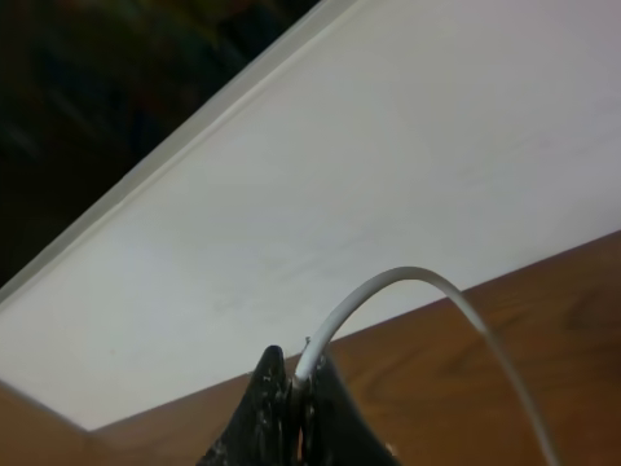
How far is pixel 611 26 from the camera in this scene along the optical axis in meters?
0.36

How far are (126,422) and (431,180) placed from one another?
812 mm

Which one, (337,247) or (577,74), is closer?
(577,74)

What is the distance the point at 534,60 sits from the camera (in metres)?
0.38

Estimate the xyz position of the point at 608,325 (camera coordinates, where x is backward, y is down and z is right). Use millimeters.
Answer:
(-413, 88, 281)

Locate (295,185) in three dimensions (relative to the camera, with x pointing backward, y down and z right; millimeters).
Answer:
(-486, -55, -18)

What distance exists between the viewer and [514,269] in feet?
1.71

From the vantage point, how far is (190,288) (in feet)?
2.01

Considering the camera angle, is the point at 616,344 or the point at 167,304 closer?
the point at 616,344

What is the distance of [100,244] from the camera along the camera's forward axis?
0.58 meters

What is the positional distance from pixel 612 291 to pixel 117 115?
1.18 meters

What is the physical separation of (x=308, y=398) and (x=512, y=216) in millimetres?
468

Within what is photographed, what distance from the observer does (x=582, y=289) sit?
0.45m

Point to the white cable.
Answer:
(392,277)

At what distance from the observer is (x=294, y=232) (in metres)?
0.53

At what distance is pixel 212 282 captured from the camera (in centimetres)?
60.0

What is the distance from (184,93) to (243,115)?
0.99 m

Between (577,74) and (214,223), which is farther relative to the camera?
(214,223)
